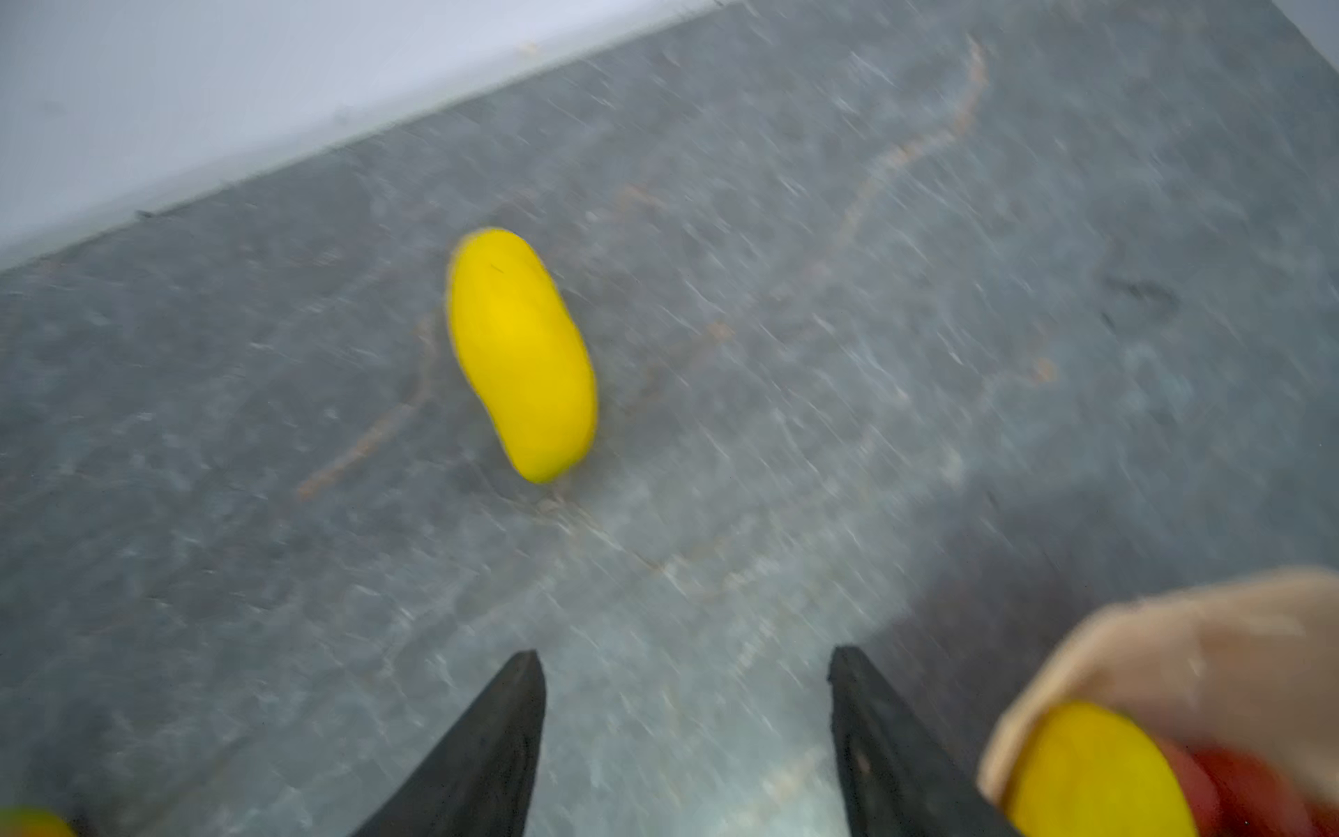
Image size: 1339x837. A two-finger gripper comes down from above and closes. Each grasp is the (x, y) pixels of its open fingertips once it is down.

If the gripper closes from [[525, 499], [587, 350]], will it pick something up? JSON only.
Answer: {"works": false, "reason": "slips"}

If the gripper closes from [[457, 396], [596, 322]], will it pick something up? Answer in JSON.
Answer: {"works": true}

